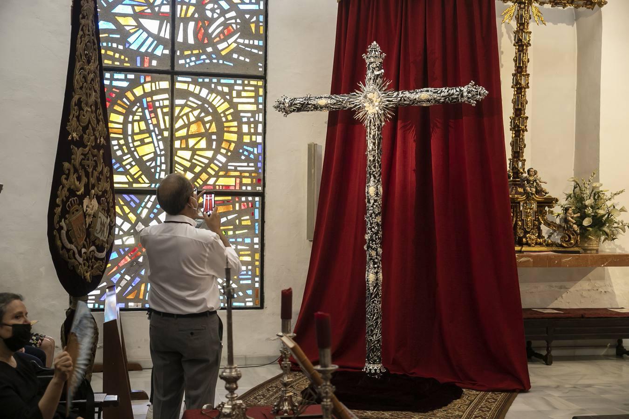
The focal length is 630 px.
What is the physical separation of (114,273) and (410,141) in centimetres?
274

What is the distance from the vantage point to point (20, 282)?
5.12 m

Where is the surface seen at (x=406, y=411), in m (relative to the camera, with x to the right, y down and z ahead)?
(0.60, 1.31, 4.07)

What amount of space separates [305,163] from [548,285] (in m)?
2.54

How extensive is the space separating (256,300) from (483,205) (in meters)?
2.12

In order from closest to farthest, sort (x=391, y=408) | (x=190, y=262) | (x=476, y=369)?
1. (x=190, y=262)
2. (x=391, y=408)
3. (x=476, y=369)

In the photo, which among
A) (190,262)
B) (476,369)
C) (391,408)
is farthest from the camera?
(476,369)

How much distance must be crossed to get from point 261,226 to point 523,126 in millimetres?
2465

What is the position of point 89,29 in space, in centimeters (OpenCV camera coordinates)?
(-113, -90, 314)

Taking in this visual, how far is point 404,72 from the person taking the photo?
526 cm

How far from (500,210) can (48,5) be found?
13.3 feet

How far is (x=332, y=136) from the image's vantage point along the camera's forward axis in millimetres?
5406

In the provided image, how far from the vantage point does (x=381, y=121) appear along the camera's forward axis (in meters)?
4.67

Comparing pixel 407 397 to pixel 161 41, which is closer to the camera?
pixel 407 397

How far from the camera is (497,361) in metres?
4.89

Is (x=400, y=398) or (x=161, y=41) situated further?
(x=161, y=41)

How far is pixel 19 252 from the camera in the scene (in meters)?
5.12

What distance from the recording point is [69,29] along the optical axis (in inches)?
204

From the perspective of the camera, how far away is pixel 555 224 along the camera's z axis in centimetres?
559

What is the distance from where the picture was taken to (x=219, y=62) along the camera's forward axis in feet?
18.3

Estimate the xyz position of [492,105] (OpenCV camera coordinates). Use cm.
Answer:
(145, -84, 510)

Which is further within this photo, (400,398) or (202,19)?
(202,19)

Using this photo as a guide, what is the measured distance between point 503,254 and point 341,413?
348 centimetres
